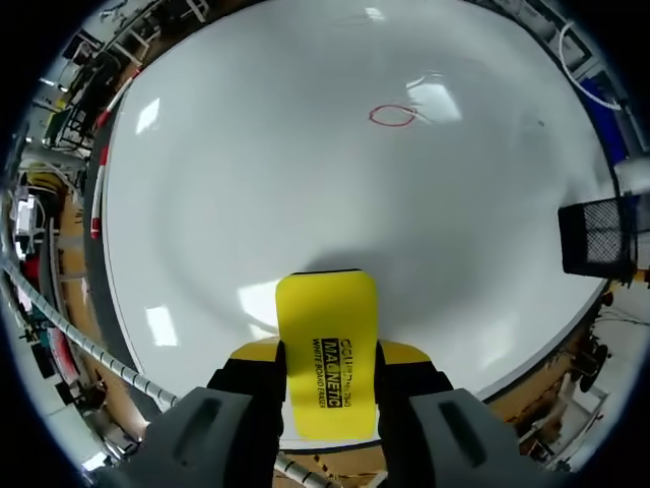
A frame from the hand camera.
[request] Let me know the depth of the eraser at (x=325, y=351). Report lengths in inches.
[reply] 3.5 inches or so.
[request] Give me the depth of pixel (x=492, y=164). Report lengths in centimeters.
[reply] Looks like 12.9 centimeters.
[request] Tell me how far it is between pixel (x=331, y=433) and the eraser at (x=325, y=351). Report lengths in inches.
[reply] About 2.2 inches, straight-line.
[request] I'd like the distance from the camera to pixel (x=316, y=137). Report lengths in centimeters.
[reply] Close to 14.0 centimeters.
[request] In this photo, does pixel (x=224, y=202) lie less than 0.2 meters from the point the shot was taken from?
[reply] Yes.
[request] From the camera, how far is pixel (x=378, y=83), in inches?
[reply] Somewhere near 5.3 inches.
